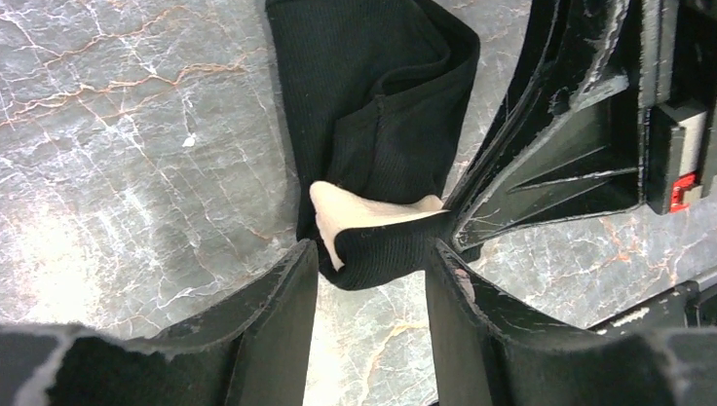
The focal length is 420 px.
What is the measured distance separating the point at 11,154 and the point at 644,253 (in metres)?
0.40

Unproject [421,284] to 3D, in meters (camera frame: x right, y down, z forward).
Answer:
(0.035, 0.046, 0.235)

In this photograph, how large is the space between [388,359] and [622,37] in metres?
0.18

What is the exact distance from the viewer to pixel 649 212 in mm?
330

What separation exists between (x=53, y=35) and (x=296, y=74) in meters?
0.09

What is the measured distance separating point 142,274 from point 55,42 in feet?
0.32

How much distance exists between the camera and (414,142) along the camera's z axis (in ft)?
0.68

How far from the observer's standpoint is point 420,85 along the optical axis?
20.9cm

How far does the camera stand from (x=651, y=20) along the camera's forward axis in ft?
0.37

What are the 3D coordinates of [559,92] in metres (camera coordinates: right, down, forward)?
(0.069, -0.038, 0.140)

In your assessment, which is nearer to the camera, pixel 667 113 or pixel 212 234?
pixel 667 113

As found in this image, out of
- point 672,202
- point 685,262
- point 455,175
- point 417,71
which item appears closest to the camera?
point 672,202

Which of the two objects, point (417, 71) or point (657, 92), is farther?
point (417, 71)

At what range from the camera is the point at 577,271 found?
0.957 ft

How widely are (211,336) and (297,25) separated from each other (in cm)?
16.2

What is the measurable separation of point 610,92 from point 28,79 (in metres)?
0.21

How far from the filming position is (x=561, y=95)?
0.14 m

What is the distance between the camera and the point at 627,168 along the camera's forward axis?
156 mm

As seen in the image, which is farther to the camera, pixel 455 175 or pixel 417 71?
pixel 455 175

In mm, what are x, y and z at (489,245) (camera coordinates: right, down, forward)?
(81, 26, 257)

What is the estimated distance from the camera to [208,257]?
0.19 m

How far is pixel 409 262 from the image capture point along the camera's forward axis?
0.18 meters

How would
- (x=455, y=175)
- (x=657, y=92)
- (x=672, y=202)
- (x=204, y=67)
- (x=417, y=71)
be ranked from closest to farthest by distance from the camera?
(x=657, y=92) → (x=672, y=202) → (x=204, y=67) → (x=417, y=71) → (x=455, y=175)
